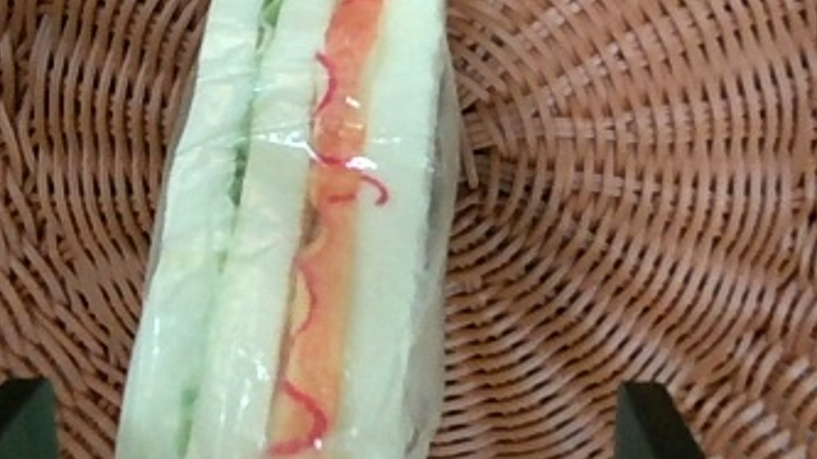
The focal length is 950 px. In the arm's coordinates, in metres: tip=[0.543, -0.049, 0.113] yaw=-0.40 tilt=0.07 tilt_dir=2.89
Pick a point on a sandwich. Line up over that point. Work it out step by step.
Sandwich: pixel (290, 254)
Where the gripper would land: (343, 396)
Error right in the picture: about -0.010 m
Error up in the picture: about 0.022 m
Picture right, in the arm's axes = (cos(yaw), sin(yaw)) = (cos(-0.40), sin(-0.40)) = (0.921, -0.389)
Picture up, in the arm's axes = (-sin(yaw), cos(yaw)) = (0.389, 0.921)
Move = error right * picture right + error up * picture up = -0.010 * (0.921, -0.389) + 0.022 * (0.389, 0.921) = (-0.001, 0.024) m
Target = tip + move = (0.543, -0.049) + (-0.001, 0.024) = (0.542, -0.025) m
Distance to move = sqrt((-0.001)^2 + 0.024^2) = 0.024 m
Lined up already (within 0.02 m)? 0.024 >= 0.02, so no
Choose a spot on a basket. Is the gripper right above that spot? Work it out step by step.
Basket: pixel (776, 106)
Where the gripper would land: (343, 396)
Error right in the picture: about 0.100 m
Error up in the picture: about 0.033 m
Picture right, in the arm's axes = (cos(yaw), sin(yaw)) = (cos(-0.40), sin(-0.40)) = (0.921, -0.389)
Picture up, in the arm's axes = (-sin(yaw), cos(yaw)) = (0.389, 0.921)
Move = error right * picture right + error up * picture up = 0.100 * (0.921, -0.389) + 0.033 * (0.389, 0.921) = (0.105, -0.009) m
Target = tip + move = (0.543, -0.049) + (0.105, -0.009) = (0.648, -0.058) m
Distance to move = sqrt(0.105^2 + (-0.009)^2) = 0.105 m
Lined up (within 0.02 m)? 0.105 >= 0.02, so no
